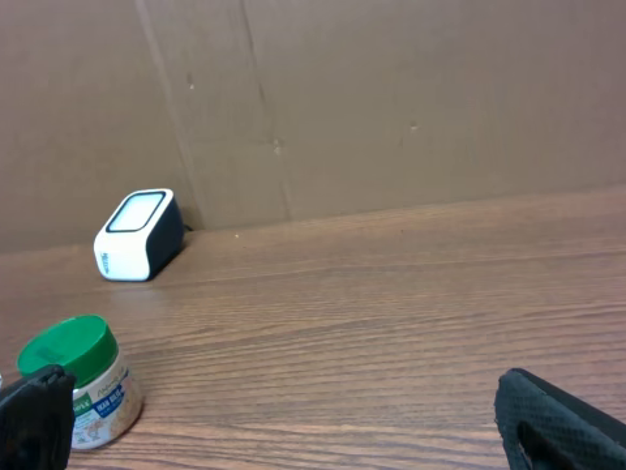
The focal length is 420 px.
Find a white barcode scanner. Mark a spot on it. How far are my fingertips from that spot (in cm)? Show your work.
Where the fingertips would meet: pixel (294, 388), depth ~ 9.5 cm
White barcode scanner: pixel (137, 243), depth ~ 55.2 cm
Forward = object depth - fingertip depth = 55.2 - 9.5 = 45.7 cm
Right of the fingertips ~ -20.5 cm
Down from the fingertips ~ -2.1 cm
Distance = sqrt(forward**2 + right**2 + down**2) = sqrt(45.7**2 + (-20.5)**2 + (-2.1)**2) = 50.1 cm
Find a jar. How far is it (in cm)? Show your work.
Position in the image: (77, 345)
Opposite edges: (50, 328), (120, 433)
Size in the image = sqrt((120 - 50)**2 + (433 - 328)**2) = 126 px
Real size ~ 10.0 cm
Distance = focal length * real size / size in the image = 420 * 10.0 / 126 = 33.3 cm
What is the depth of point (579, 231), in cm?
46.6
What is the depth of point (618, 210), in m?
0.488
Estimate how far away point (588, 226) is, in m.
0.473
